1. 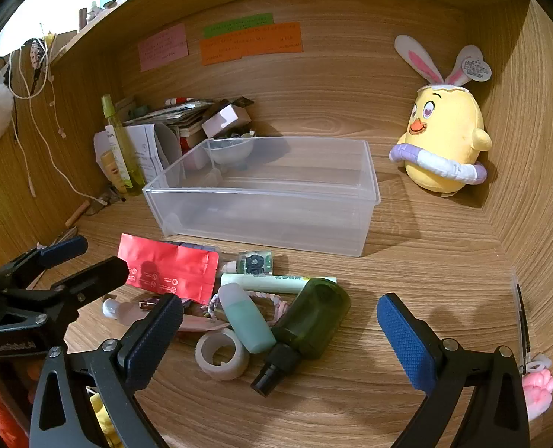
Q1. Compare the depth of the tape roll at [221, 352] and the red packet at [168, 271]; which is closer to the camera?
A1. The tape roll

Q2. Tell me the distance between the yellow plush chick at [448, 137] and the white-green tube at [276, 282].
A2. 286 mm

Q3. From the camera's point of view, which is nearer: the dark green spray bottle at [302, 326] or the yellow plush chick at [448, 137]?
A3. The dark green spray bottle

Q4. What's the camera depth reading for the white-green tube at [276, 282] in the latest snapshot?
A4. 205 mm

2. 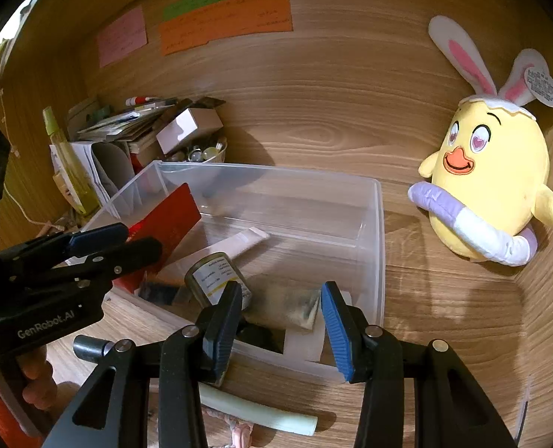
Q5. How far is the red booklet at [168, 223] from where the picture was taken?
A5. 227 mm

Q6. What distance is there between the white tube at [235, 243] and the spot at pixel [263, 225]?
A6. 45 mm

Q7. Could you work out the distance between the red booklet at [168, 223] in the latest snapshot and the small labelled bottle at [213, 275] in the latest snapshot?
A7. 109 mm

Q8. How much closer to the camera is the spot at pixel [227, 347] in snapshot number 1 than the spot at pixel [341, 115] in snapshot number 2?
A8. 107 mm

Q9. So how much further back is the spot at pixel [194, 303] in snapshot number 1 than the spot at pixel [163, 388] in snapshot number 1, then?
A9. 71 mm

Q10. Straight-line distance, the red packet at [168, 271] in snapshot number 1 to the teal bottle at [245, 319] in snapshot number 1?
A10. 108 mm

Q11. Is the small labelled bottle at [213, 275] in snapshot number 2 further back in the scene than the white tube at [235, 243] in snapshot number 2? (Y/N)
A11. N

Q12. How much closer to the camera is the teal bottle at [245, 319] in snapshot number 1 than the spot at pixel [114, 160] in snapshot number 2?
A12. 104 mm

